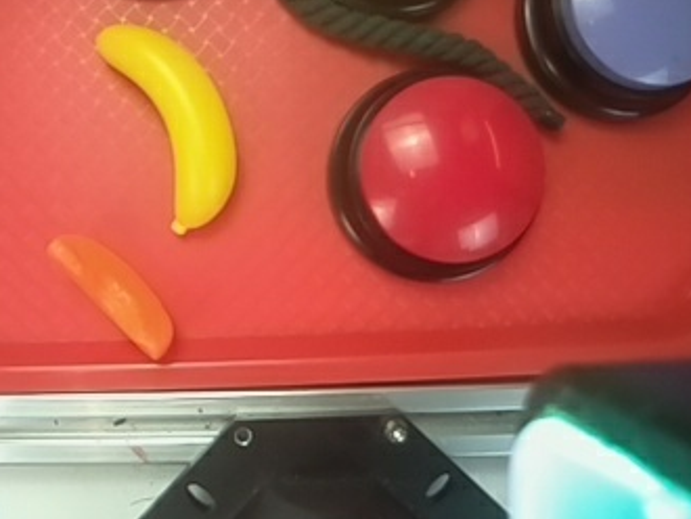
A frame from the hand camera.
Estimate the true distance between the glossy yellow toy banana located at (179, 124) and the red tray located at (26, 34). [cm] 8.1 centimeters
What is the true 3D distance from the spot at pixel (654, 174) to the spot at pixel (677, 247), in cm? 3.3 centimeters
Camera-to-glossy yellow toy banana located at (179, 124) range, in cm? 26.4 centimeters
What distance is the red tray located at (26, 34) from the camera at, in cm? 27.2 centimeters
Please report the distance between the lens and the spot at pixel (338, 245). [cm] 29.0 centimeters
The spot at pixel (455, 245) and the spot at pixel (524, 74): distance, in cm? 8.7 centimeters
